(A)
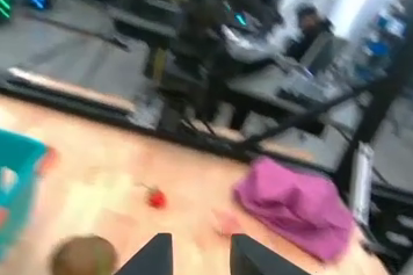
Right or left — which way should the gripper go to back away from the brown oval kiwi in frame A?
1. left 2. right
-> 2
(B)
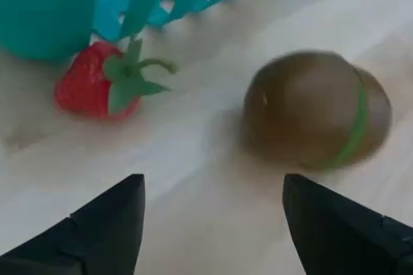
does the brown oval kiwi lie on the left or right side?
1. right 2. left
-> 1
